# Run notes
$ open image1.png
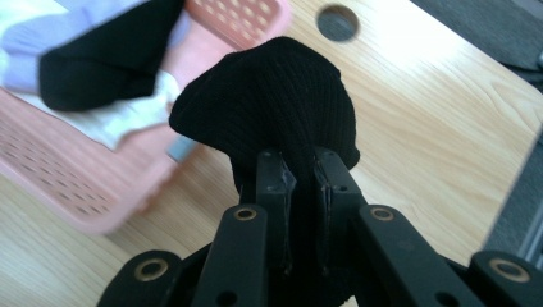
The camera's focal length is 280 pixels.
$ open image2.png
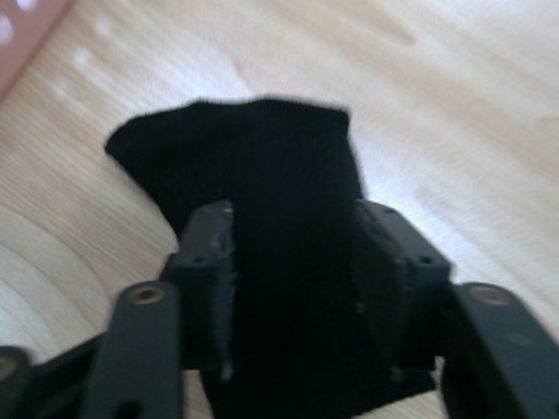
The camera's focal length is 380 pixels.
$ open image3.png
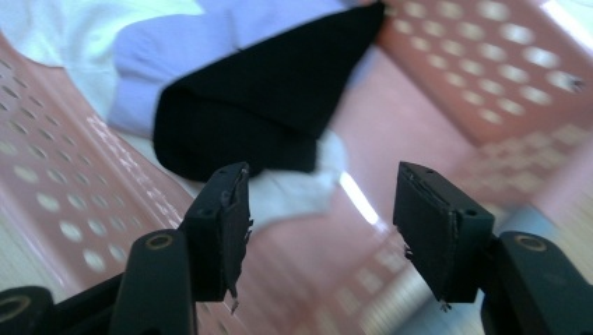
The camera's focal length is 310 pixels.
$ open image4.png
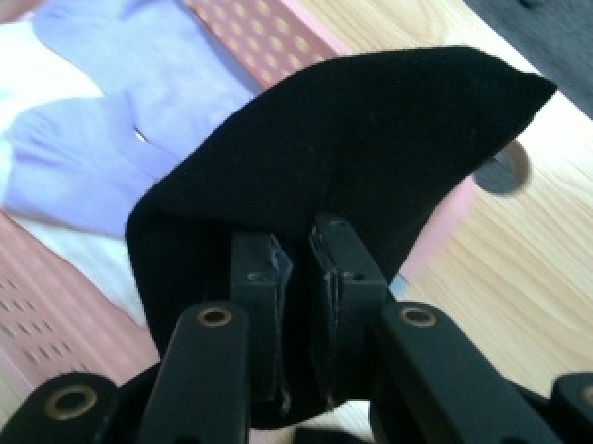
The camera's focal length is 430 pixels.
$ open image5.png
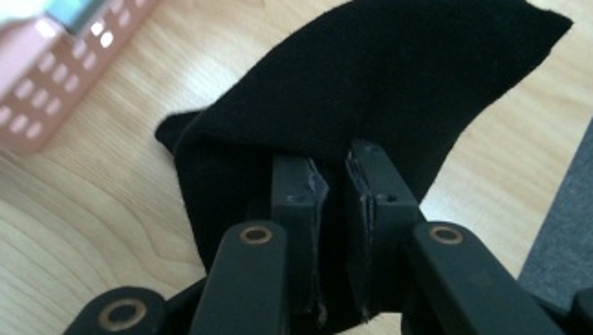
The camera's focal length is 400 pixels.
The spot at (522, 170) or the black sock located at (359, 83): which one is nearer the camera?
The black sock located at (359, 83).
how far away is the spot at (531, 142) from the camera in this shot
About 26.1 cm.
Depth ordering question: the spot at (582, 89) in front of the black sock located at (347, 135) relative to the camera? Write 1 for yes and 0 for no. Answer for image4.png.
0
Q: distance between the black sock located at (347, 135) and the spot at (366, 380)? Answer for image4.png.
About 6.5 cm.
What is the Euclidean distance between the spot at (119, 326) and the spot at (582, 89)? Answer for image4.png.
About 132.6 cm.
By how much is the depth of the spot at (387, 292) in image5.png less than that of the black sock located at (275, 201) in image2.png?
6.2 cm.
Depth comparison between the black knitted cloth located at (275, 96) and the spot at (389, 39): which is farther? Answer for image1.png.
The spot at (389, 39).
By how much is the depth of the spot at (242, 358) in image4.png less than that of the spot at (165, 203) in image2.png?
7.9 cm.
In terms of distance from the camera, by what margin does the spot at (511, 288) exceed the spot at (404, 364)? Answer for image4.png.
About 23.6 cm.
